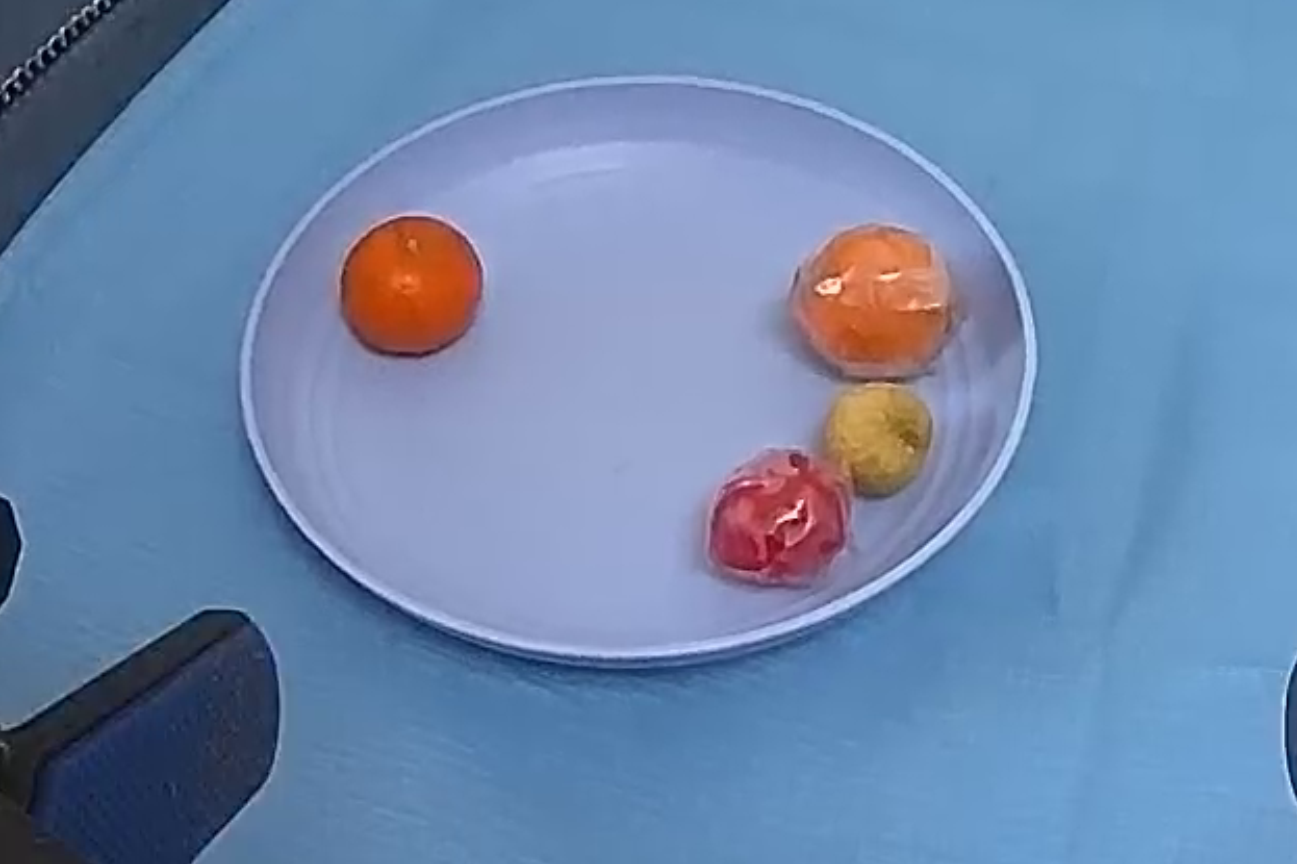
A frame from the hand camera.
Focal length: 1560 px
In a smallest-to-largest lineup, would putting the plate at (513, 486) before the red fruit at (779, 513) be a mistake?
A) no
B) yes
B

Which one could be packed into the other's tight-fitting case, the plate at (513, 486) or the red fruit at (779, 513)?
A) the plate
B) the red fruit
B

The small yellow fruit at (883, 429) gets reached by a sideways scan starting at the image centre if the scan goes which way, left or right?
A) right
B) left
A

